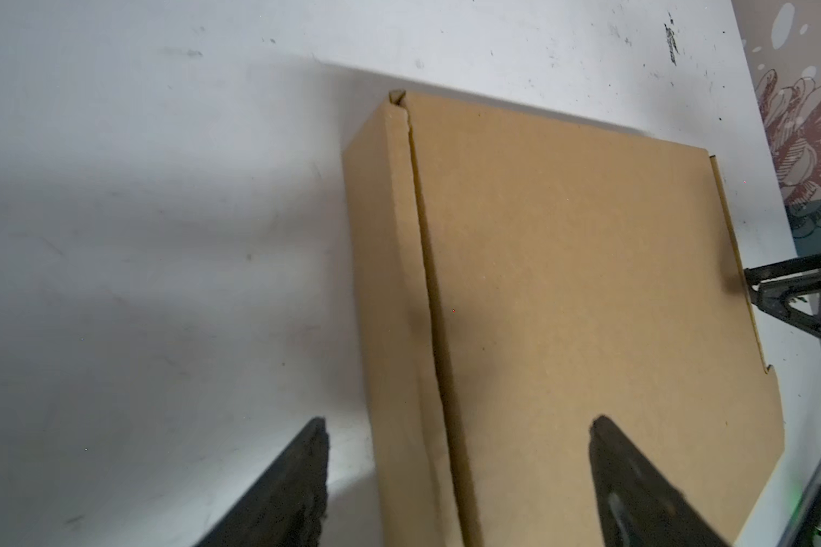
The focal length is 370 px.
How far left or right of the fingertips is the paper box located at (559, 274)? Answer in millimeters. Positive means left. -46
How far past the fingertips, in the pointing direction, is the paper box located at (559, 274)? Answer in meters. 0.073
